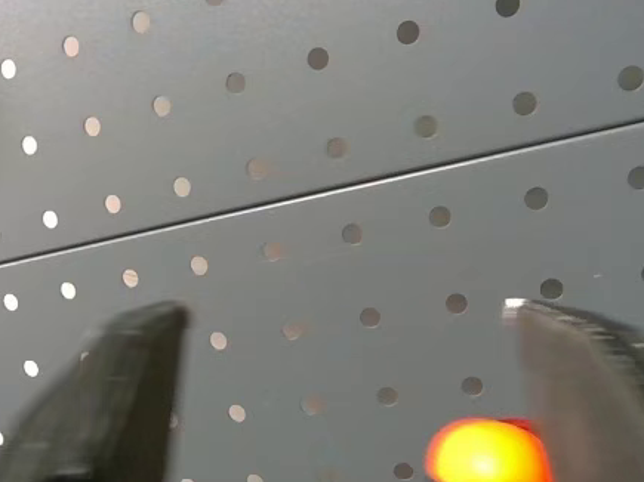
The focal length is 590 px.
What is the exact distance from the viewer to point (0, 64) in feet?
0.712

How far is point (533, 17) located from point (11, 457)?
0.176 meters

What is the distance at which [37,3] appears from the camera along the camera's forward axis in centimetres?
21.1

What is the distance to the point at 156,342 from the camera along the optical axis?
8.2cm

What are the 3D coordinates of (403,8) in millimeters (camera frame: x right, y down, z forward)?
(25, -72, 185)

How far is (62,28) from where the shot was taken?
8.27 inches

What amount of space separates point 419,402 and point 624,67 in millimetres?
124

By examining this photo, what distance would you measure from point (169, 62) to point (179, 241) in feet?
0.206

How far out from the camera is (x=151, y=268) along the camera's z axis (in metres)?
0.214

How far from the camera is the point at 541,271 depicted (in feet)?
0.620

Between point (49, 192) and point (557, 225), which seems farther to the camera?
point (49, 192)

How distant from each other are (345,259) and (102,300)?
0.095 m

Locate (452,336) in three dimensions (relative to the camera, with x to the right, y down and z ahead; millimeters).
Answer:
(44, 32, 197)

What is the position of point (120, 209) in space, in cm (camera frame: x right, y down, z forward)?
(-7.4, -1.2, 21.4)

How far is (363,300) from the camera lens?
0.662ft

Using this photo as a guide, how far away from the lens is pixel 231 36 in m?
0.198

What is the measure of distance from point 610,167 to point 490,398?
8.3cm

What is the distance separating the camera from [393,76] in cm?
18.9

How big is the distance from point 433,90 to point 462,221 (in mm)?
42

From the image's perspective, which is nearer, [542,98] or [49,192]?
[542,98]

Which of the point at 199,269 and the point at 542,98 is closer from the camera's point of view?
the point at 542,98
